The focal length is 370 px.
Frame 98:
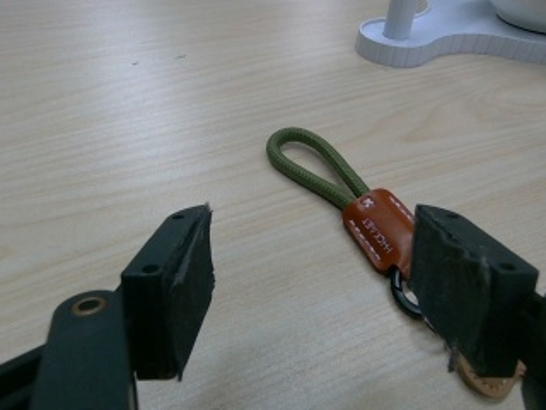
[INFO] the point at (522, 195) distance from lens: 18 centimeters
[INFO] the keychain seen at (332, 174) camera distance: 19 centimeters
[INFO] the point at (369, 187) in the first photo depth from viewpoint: 18 centimeters
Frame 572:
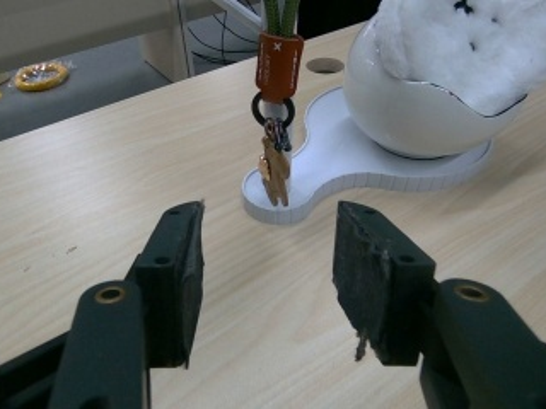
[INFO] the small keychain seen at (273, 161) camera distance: 25 centimeters
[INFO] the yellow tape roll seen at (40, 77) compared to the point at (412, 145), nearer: The point at (412, 145)
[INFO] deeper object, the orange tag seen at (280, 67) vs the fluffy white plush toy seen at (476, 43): The fluffy white plush toy
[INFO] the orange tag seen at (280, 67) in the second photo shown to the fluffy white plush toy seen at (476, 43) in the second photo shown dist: 16 centimeters
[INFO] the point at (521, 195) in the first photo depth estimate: 18 centimeters
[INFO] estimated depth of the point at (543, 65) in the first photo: 28 centimeters
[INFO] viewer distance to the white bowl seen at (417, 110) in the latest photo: 26 centimeters
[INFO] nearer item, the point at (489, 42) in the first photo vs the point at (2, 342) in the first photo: The point at (2, 342) in the first photo
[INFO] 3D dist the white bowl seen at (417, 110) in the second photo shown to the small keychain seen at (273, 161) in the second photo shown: 11 centimeters
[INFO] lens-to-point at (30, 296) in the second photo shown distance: 24 centimeters
